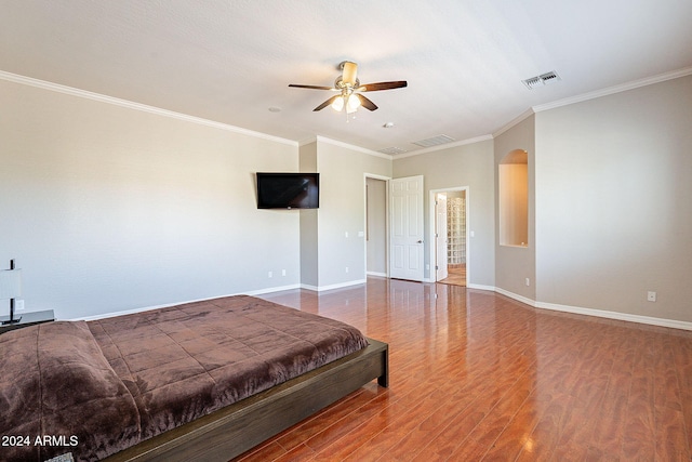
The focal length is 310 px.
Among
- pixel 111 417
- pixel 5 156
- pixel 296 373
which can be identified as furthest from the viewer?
pixel 5 156

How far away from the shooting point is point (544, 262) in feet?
15.7

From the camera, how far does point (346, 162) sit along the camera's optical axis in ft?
22.1

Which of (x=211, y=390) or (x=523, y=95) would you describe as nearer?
(x=211, y=390)

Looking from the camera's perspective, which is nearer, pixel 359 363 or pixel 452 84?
pixel 359 363

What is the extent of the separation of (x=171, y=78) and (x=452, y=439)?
4460 millimetres

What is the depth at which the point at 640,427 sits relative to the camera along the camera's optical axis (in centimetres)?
194

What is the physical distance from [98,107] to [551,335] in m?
6.34

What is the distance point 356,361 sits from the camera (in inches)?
87.4

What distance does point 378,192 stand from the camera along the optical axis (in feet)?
27.1

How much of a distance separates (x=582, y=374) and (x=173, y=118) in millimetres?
5908

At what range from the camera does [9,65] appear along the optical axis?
3.40m

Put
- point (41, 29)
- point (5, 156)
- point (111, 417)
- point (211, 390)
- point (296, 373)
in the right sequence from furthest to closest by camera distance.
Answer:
point (5, 156) > point (41, 29) > point (296, 373) > point (211, 390) > point (111, 417)

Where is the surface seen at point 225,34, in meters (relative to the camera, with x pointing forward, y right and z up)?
(2.91, -1.11, 1.82)

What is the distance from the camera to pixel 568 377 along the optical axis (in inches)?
102

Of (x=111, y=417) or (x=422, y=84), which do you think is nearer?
(x=111, y=417)

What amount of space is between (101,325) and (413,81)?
4.00 m

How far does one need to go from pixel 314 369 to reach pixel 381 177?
6.05m

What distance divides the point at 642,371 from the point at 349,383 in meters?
2.53

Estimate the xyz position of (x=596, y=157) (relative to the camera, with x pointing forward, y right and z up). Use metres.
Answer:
(4.33, 3.44, 1.01)

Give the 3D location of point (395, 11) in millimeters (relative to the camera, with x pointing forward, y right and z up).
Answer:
(2631, 411, 1836)

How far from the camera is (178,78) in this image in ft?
12.2

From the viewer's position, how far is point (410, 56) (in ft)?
10.9
